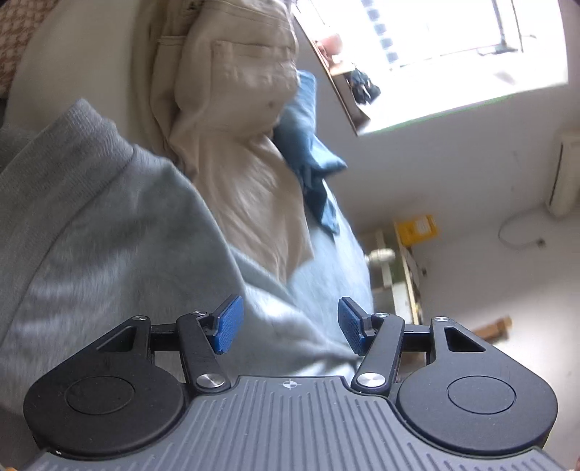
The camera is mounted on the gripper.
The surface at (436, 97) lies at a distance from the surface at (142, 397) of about 6.2 feet.
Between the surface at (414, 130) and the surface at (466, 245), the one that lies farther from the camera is the surface at (466, 245).
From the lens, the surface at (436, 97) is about 4.6 feet away.
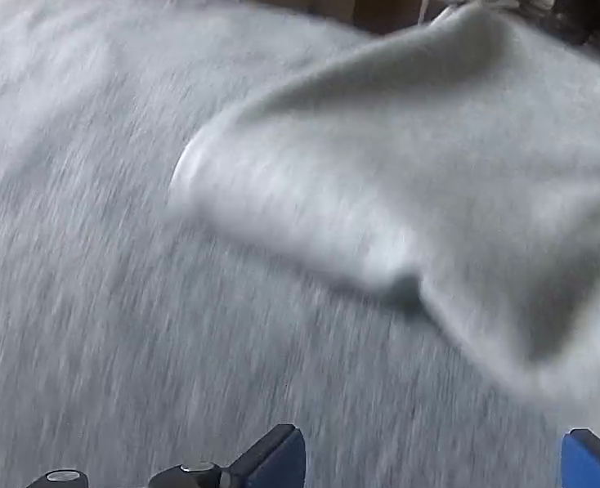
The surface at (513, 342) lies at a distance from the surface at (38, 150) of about 0.7 feet.
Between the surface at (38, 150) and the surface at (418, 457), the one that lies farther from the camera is the surface at (38, 150).
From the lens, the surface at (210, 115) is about 1.0 feet away.
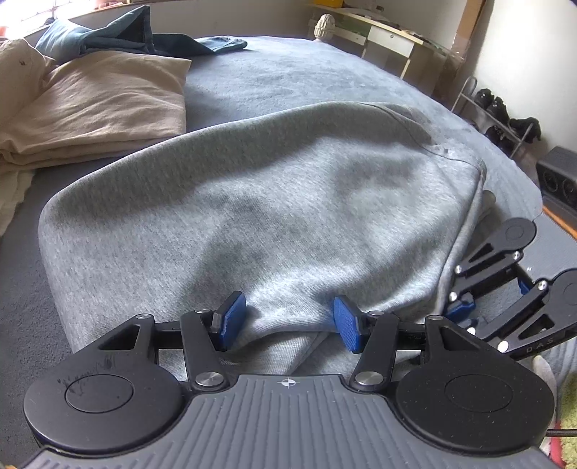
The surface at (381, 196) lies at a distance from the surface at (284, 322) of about 0.5 feet.
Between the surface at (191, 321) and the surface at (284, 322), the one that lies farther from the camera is the surface at (284, 322).
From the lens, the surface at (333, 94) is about 1.5 feet away.
